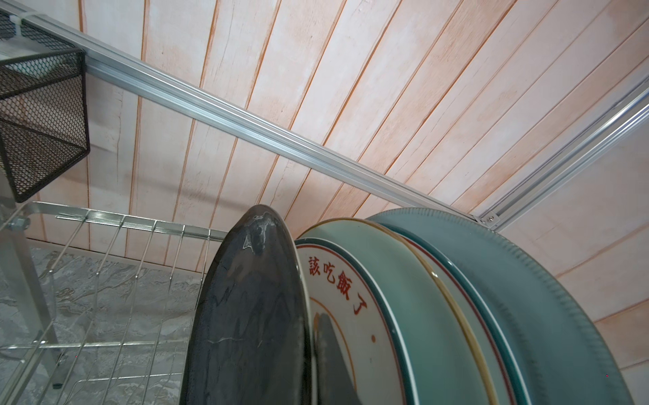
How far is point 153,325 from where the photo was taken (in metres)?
0.423

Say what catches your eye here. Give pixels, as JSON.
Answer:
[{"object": "big grey-blue plate", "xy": [526, 298]}, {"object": "dark navy plate", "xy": [246, 316]}]

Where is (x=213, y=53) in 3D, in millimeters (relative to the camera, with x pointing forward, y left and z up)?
(311, 131, 186)

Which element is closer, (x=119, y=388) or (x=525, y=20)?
(x=525, y=20)

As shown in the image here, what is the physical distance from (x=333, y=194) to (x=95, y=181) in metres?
0.430

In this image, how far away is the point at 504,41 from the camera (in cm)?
33.0

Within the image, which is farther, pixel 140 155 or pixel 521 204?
pixel 521 204

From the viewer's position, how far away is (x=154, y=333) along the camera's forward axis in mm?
416

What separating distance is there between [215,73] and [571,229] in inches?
25.87

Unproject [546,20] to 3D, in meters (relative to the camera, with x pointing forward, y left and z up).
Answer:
(0.317, -0.332, 0.233)

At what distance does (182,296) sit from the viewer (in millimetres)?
480

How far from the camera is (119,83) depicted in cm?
28.5

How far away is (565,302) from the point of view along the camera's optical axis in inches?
4.43

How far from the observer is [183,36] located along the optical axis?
29.8 cm

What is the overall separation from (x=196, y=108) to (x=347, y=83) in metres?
0.223

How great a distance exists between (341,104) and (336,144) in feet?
0.212

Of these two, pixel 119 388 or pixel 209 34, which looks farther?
pixel 119 388

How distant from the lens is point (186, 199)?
0.439m
